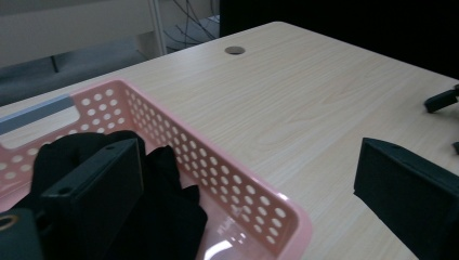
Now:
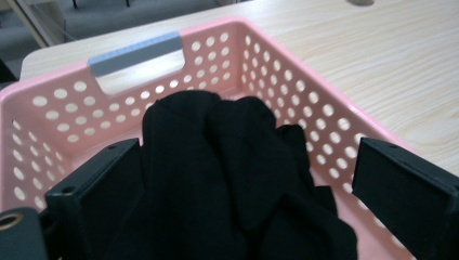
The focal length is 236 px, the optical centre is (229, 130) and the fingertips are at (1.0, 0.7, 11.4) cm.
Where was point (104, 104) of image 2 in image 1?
[6, 157]
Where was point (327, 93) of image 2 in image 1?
[179, 127]
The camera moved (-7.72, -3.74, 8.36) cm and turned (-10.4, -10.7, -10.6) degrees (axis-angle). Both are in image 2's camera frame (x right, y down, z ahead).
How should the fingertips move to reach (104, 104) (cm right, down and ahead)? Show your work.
In image 1: (6, 157)
Lens distortion: small
With the camera's turn undone = (6, 157) rotated by (10.4, 10.7, 10.6) degrees = (78, 81)
Shift in x = 78 - 104 = -26 px
Pixels from centre = 78 - 229 = -151 px
Depth = (focal length × move right - pixels from centre × move ahead) / shift = (236 × (-7.72) - (-151) × 8.36) / (-26) = (-1821.92 - (-1262.36)) / (-26) = -559.56 / (-26) = 21.5 cm
Right of the camera = (x - centre x) × depth / focal length = (104 - 229) × 21.5 / 236 = -11.4 cm
Down from the camera = (y - centre y) × depth / focal length = (104 - 130) × 21.5 / 236 = -2.4 cm
Offset = (right, down, depth) - fingertips = (-11.4, -2.4, 21.5) - (1.0, 0.7, 11.4) = (-12.4, -3.1, 10.1) cm
Between the fingers? no
